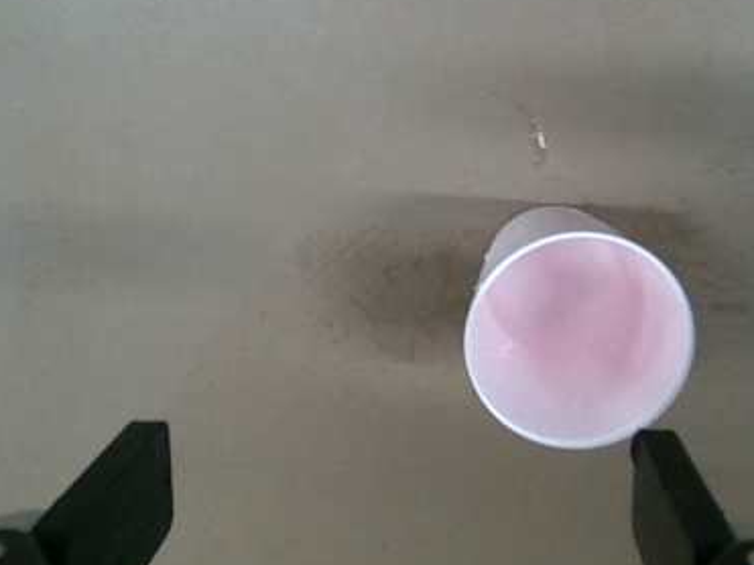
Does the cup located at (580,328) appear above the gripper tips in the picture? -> Yes.
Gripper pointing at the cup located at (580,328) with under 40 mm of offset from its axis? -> No
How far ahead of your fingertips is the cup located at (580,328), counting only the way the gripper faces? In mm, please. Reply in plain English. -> That'd be 168 mm.
